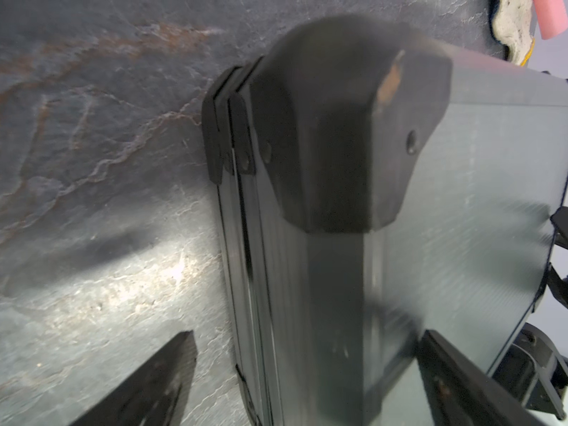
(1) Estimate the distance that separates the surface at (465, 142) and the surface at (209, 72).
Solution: 12.0 centimeters
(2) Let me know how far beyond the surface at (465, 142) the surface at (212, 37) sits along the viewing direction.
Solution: 4.4 centimeters
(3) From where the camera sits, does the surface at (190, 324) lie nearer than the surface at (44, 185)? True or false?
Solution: false
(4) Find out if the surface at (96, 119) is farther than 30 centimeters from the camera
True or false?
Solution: false
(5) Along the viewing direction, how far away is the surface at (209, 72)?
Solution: 12.5 centimeters
